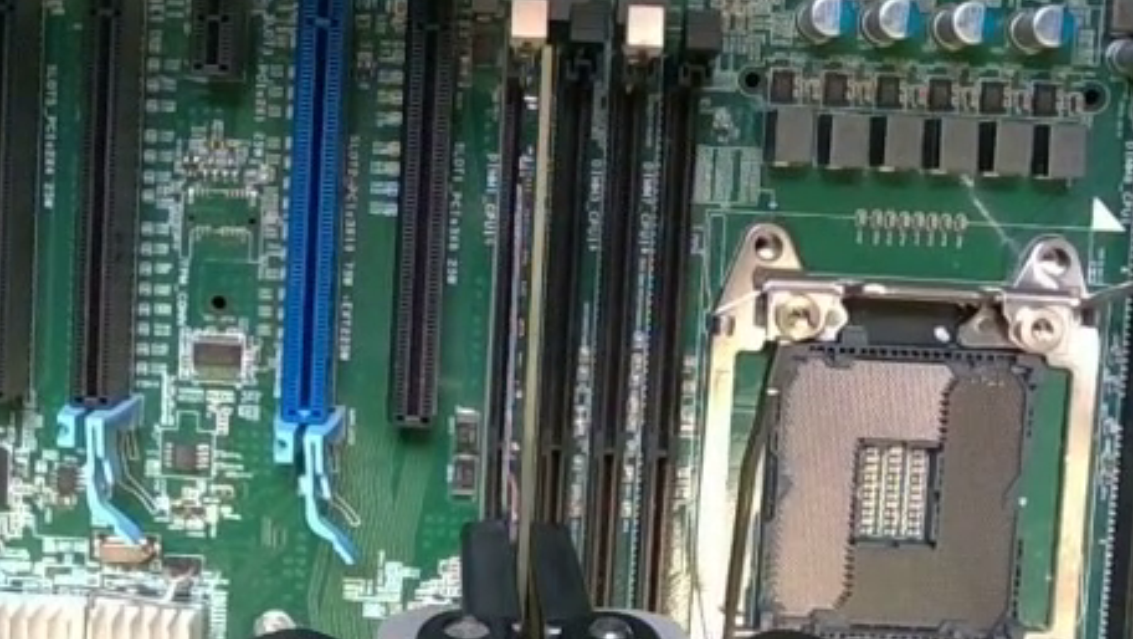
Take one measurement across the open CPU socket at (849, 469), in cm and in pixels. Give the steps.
True size ≈ 7.9 cm
Endpoints: (698, 463), (1095, 480)
Size in pixels = √((1095 - 698)² + (480 - 463)²) = 397 px
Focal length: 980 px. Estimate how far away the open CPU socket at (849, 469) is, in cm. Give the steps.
Depth = focal length · true size / size in pixels = 980 · 7.9 / 397 = 19.5 cm
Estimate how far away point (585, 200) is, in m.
0.191
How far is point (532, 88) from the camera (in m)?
0.189
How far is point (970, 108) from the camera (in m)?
0.189
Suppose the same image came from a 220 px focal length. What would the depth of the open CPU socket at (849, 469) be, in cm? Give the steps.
Depth = focal length · true size / size in pixels = 220 · 7.9 / 397 = 4.4 cm
